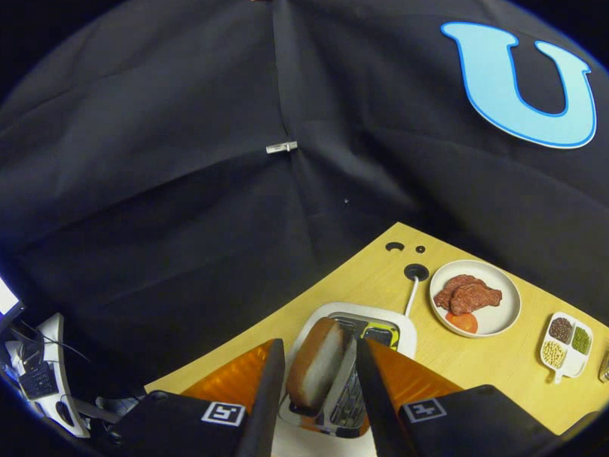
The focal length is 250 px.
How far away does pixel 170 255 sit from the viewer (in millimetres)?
649

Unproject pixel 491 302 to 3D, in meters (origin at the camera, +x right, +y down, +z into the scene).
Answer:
(0.354, 0.154, 0.352)

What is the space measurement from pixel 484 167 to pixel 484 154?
0.116 ft

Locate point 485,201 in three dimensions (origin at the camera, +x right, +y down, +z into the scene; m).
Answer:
(0.405, -0.079, 0.447)

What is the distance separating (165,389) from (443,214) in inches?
30.43

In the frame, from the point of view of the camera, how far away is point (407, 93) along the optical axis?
463 millimetres

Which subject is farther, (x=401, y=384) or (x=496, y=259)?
(x=496, y=259)

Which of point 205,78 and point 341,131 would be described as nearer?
point 205,78

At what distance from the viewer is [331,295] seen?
0.467m

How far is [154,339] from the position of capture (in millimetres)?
653

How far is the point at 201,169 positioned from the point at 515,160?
0.742 m

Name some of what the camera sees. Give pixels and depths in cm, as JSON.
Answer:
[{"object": "wooden table", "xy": [503, 366], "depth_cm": 24.5}, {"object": "white toaster", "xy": [352, 320], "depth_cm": 24.0}]

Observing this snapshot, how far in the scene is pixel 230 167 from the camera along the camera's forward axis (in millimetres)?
669

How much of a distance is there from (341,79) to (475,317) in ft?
2.447

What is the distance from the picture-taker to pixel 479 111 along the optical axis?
35.0 centimetres

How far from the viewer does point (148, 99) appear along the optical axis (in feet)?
1.420

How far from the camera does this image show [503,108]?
0.984ft
